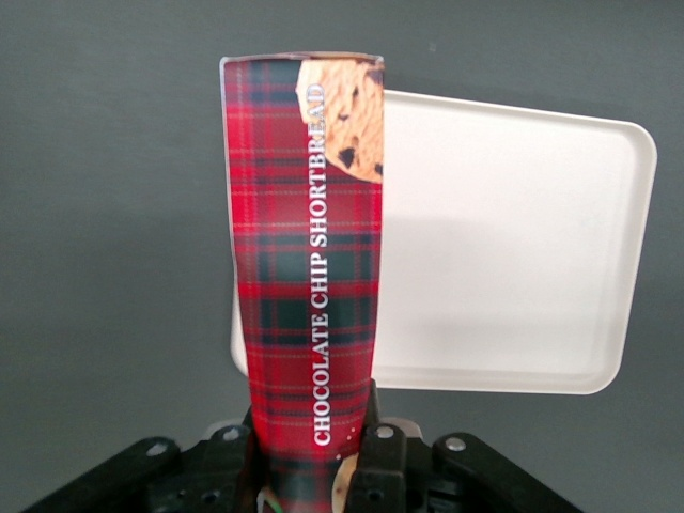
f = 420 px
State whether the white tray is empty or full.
Empty

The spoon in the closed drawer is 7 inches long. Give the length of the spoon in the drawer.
The spoon in the drawer is 7 inches long.

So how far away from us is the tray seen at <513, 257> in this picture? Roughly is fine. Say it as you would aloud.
forty centimetres

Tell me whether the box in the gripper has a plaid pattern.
Yes, the box has a plaid pattern.

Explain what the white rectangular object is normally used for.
It is a tray, normally used for holding, carrying or serving items.

